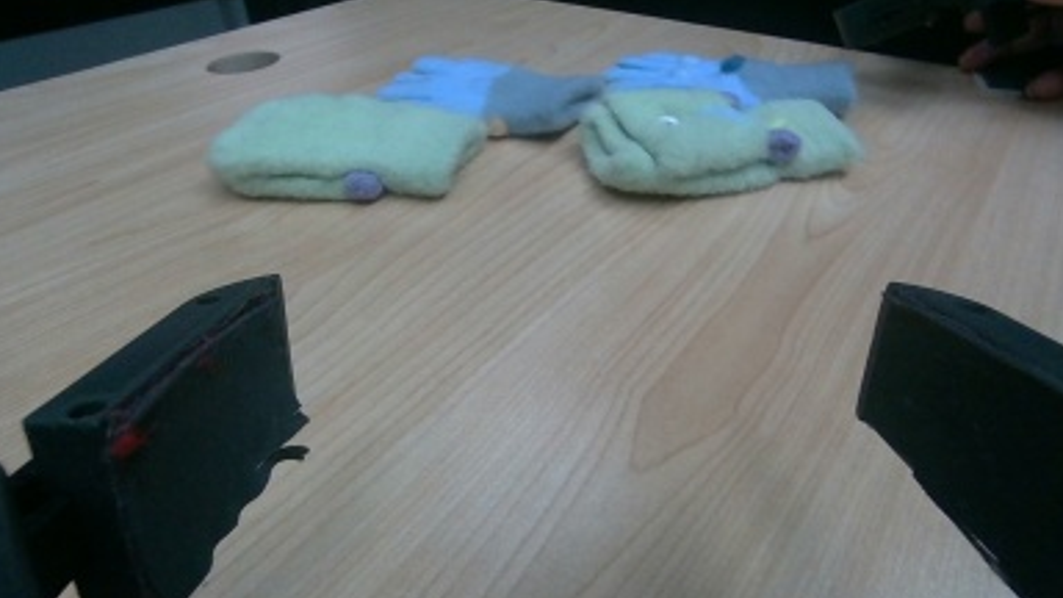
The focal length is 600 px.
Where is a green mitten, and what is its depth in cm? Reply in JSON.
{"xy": [319, 148], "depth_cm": 26.0}
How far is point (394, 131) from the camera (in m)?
0.272
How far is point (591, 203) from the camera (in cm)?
25.2
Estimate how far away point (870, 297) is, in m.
0.199
